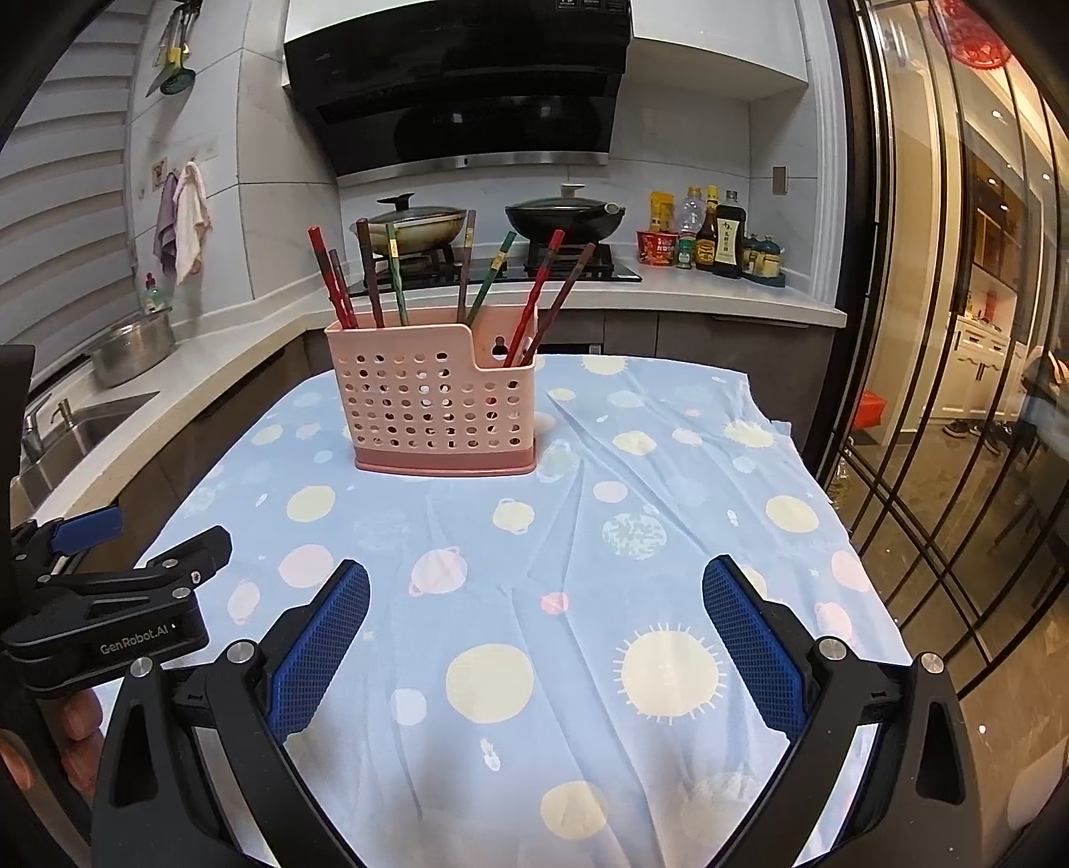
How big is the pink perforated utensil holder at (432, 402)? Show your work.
Real size ≈ 15.8 cm
Opposite edges: (427, 308), (435, 474)
Apparent size = √((435 − 427)² + (474 − 308)²) = 166 px
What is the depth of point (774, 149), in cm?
90.2
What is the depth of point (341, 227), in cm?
118.0
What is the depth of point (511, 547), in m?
0.308
